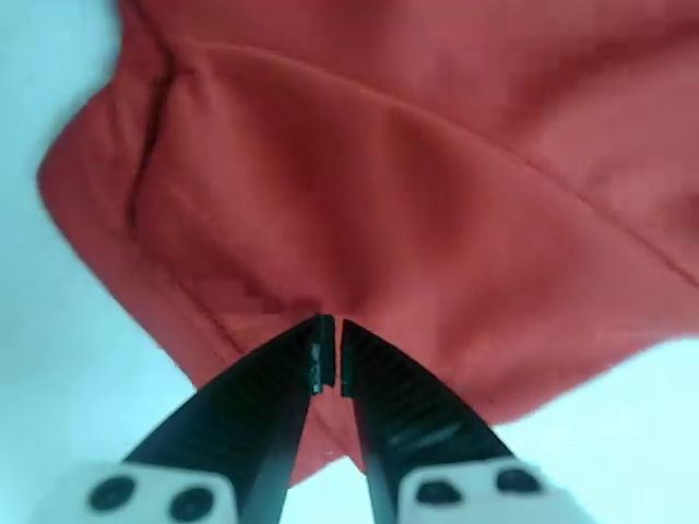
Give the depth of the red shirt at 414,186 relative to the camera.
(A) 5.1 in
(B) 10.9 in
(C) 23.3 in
(A) 5.1 in
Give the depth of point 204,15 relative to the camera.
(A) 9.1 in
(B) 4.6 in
(B) 4.6 in
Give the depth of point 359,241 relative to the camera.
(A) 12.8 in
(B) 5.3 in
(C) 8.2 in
(B) 5.3 in
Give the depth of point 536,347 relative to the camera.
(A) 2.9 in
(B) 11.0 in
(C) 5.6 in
(C) 5.6 in
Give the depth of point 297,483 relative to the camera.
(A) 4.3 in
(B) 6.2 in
(B) 6.2 in
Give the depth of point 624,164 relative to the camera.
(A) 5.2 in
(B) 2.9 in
(A) 5.2 in
